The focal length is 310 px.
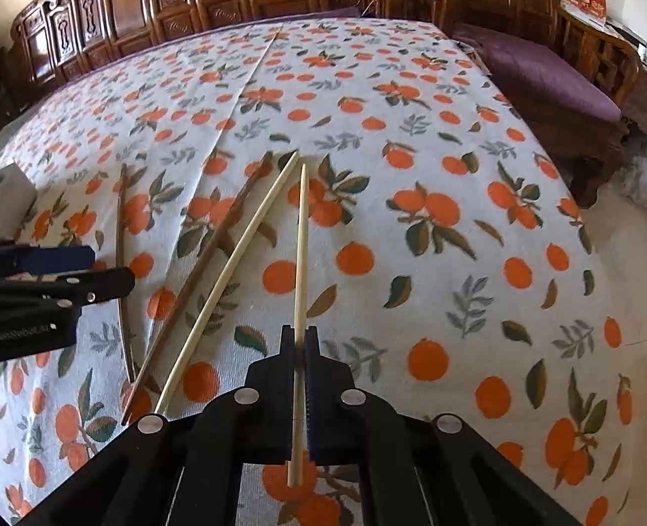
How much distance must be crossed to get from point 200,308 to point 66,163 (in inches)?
12.31

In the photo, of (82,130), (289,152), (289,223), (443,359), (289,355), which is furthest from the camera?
(82,130)

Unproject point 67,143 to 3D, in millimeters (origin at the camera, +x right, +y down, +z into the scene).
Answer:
(-363, -172, 299)

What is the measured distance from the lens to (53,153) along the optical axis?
0.965 ft

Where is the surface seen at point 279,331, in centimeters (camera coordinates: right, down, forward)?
(-2.2, 3.4, 15.0)

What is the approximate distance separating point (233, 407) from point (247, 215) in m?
0.140

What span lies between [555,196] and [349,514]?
0.252 meters

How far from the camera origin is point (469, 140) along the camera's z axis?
224 millimetres

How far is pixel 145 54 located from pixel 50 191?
476mm

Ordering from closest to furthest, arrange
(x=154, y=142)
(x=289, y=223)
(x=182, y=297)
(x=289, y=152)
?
1. (x=182, y=297)
2. (x=289, y=223)
3. (x=289, y=152)
4. (x=154, y=142)

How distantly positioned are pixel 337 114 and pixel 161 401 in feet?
0.834

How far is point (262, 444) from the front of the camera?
0.066 meters

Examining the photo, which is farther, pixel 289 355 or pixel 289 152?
pixel 289 152

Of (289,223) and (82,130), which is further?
(82,130)

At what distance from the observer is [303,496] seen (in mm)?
106

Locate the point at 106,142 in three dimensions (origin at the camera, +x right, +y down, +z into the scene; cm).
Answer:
(-25.1, -14.2, 27.4)

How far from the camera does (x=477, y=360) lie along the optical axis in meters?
0.134

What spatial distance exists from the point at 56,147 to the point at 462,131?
1.727ft

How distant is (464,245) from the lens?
171 mm

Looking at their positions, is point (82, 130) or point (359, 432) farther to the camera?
point (82, 130)

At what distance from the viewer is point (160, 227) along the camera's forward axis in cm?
19.2

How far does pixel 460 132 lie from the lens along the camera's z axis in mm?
231

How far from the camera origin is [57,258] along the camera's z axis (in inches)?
5.79
